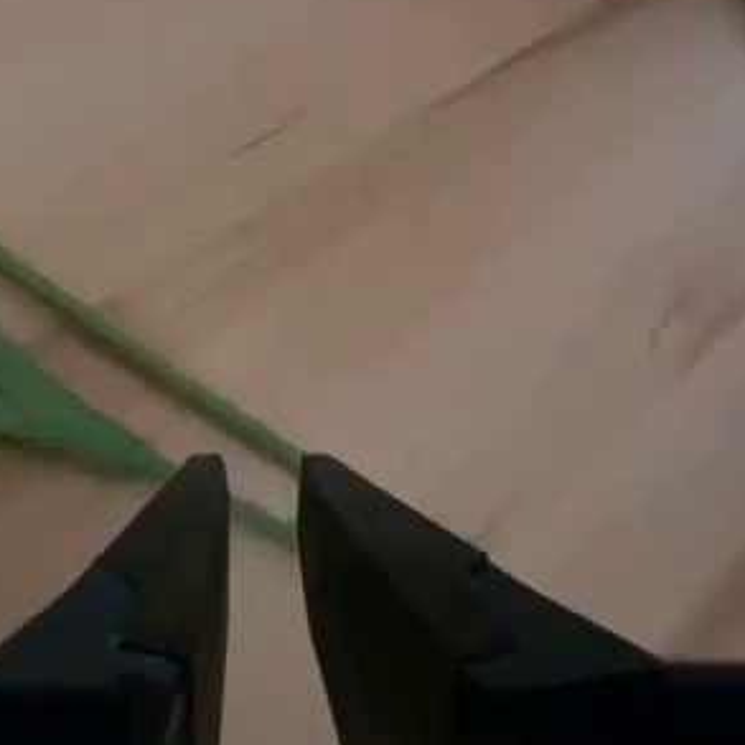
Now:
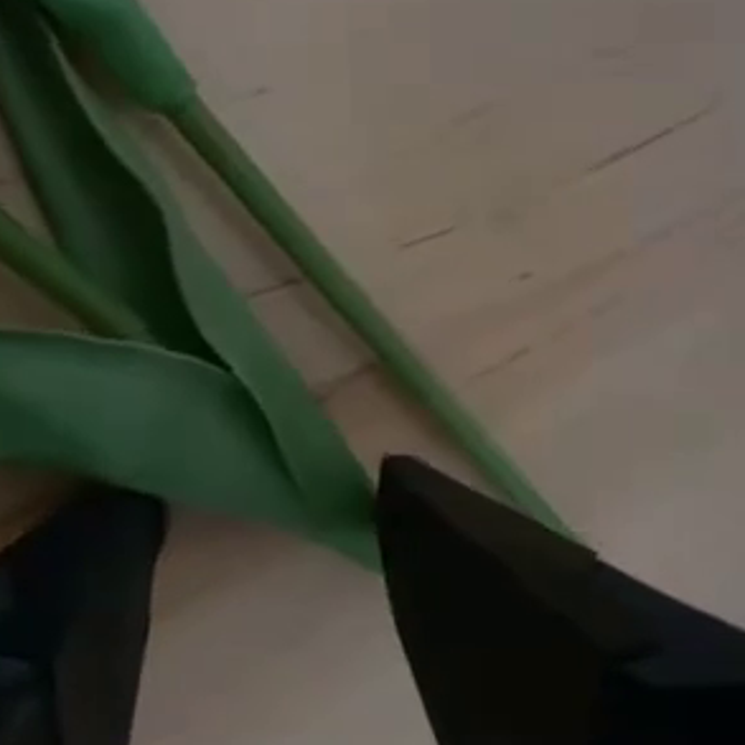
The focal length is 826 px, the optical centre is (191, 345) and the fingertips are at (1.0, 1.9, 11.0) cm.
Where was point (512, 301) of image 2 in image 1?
[179, 259]
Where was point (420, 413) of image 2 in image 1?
[119, 358]
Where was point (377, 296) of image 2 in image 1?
[55, 278]
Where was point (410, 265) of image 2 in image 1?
[83, 256]
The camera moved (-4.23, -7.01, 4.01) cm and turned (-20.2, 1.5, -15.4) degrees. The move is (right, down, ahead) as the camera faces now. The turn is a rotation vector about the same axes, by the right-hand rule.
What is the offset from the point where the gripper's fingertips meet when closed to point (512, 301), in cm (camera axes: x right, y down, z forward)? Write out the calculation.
In image 1: (179, 259)
Lens distortion: small
With the camera's turn undone = (179, 259) rotated by (20.2, -1.5, 15.4) degrees = (223, -60)
Parallax in y = -60 - 301 = -361 px
Pixels from centre = -60 - 345 = -405 px
Depth = (focal length * move down - pixels from centre * move ahead) / parallax = (826 * (-7.01) - (-405) * 4.01) / (-361) = (-5790.26 - (-1624.05)) / (-361) = -4166.21 / (-361) = 11.5 cm
Right of the camera = (x - centre x) * depth / focal length = (512 - 191) * 11.5 / 826 = 4.5 cm
Down from the camera = (y - centre y) * depth / focal length = (301 - 345) * 11.5 / 826 = -0.6 cm
Offset = (right, down, depth) - fingertips = (4.5, -0.6, 11.5) - (1.0, 1.9, 11.0) = (3.5, -2.5, 0.5) cm
Would closing now pinch that exact spot? no
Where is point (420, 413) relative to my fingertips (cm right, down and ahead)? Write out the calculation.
In image 1: (119, 358)
Lens distortion: small
With the camera's turn undone = (119, 358) rotated by (20.2, -1.5, 15.4) degrees = (132, 34)
Parallax in y = 34 - 413 = -379 px
Pixels from centre = 34 - 345 = -311 px
Depth = (focal length * move down - pixels from centre * move ahead) / parallax = (826 * (-7.01) - (-311) * 4.01) / (-379) = (-5790.26 - (-1247.11)) / (-379) = -4543.15 / (-379) = 12.0 cm
Right of the camera = (x - centre x) * depth / focal length = (420 - 191) * 12.0 / 826 = 3.3 cm
Down from the camera = (y - centre y) * depth / focal length = (413 - 345) * 12.0 / 826 = 1.0 cm
Offset = (right, down, depth) - fingertips = (3.3, 1.0, 12.0) - (1.0, 1.9, 11.0) = (2.3, -0.9, 1.0) cm
Would closing now pinch that exact spot? maybe
